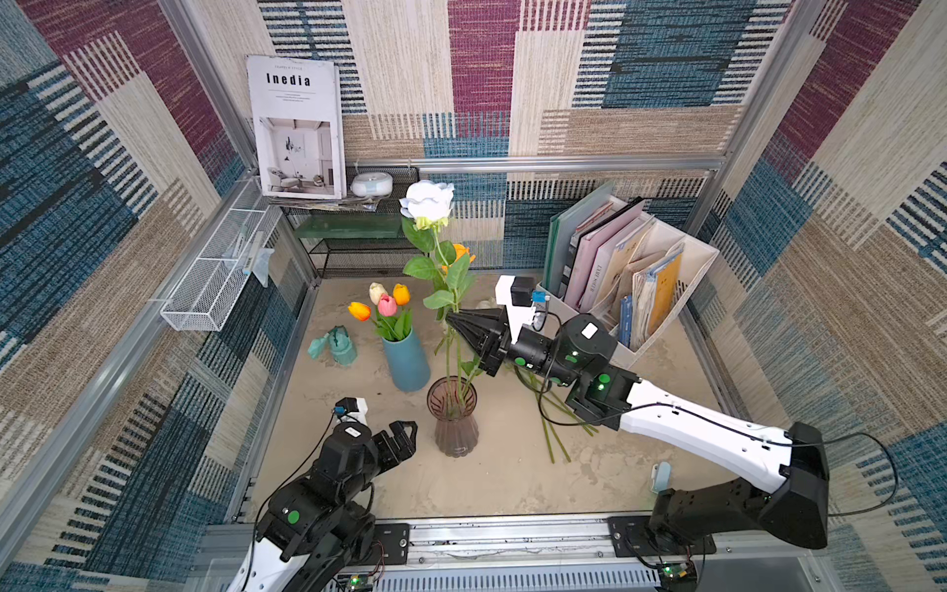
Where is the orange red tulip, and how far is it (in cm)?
(362, 312), 74.3 cm
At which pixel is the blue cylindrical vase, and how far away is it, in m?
(405, 353), 0.813 m
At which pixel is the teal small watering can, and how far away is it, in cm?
(337, 344), 95.5 cm
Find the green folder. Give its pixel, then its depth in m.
(554, 268), 1.010 m
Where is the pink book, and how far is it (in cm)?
(582, 270), 93.4 cm
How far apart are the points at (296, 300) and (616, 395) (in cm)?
102.1
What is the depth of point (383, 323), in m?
0.771
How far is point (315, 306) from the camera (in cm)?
115.9
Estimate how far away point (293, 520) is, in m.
0.490
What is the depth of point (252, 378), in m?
0.933
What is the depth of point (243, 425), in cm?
89.7
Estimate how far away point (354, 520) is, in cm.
65.8
